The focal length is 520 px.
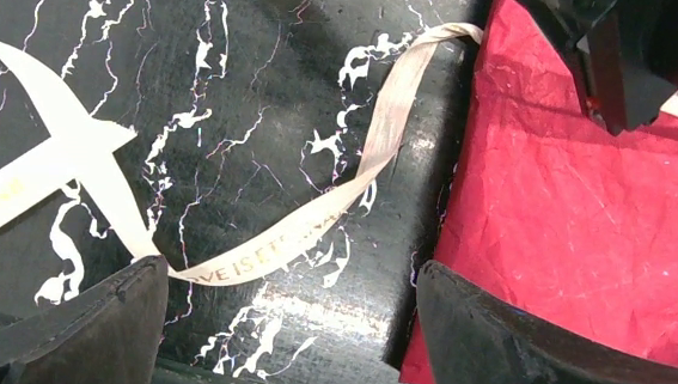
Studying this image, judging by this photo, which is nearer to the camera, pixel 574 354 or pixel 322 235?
pixel 574 354

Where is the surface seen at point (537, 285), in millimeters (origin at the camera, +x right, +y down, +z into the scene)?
(111, 53, 298)

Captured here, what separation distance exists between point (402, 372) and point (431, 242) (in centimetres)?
8.3

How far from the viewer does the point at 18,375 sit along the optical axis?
0.067m

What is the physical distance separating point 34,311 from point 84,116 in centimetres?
11.9

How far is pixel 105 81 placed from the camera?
0.956 ft

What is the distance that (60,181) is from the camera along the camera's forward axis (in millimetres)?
287

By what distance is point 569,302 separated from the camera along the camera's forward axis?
0.300 metres

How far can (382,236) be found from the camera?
1.068ft

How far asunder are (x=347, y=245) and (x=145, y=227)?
12.3 cm

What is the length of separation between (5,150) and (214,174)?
0.120m

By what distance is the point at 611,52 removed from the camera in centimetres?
14.1

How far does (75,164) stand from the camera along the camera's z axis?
0.944 feet

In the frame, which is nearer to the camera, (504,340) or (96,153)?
(504,340)

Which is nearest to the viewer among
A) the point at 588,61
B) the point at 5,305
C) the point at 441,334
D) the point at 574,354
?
the point at 574,354

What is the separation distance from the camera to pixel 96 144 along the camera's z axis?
0.951 ft

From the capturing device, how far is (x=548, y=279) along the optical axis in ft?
0.981

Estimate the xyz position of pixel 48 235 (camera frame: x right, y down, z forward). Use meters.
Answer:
(-0.170, 0.025, 0.289)

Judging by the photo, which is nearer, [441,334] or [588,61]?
[441,334]

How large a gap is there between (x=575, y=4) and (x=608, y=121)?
6.6 cm

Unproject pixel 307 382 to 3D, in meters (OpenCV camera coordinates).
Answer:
(-0.020, 0.120, 0.321)

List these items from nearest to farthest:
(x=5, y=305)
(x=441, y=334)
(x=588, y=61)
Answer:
(x=441, y=334)
(x=588, y=61)
(x=5, y=305)

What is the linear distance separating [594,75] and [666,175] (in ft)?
0.660
